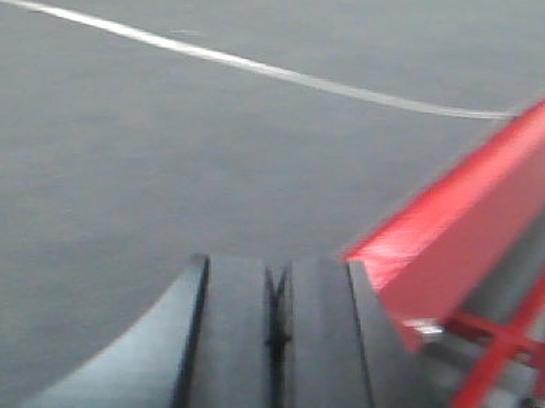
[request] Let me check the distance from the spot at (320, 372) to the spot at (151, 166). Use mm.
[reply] Approximately 434 mm
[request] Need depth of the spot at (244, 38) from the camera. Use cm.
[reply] Approximately 88.7 cm
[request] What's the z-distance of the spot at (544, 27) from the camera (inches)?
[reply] Approximately 42.8 in
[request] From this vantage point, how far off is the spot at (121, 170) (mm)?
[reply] Approximately 506 mm
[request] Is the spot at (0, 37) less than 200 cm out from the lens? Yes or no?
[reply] Yes
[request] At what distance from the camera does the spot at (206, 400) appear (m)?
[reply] Approximately 0.090 m
